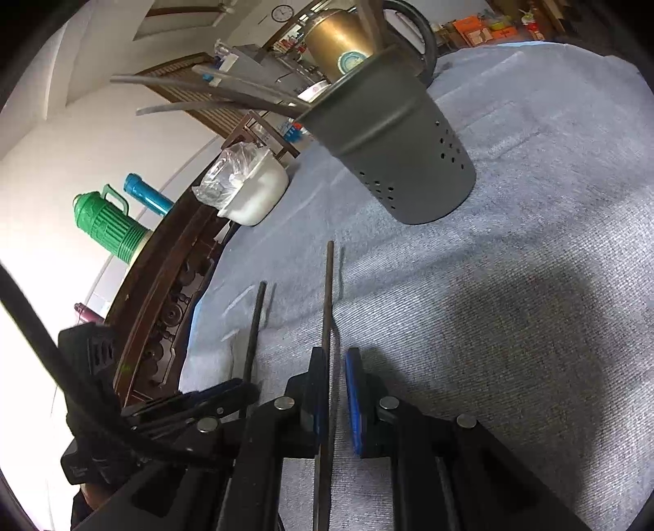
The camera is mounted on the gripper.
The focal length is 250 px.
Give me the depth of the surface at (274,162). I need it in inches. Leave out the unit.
18
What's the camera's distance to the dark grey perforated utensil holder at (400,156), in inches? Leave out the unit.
5
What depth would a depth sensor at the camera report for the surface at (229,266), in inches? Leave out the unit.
19
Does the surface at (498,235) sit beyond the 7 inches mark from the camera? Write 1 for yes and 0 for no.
0
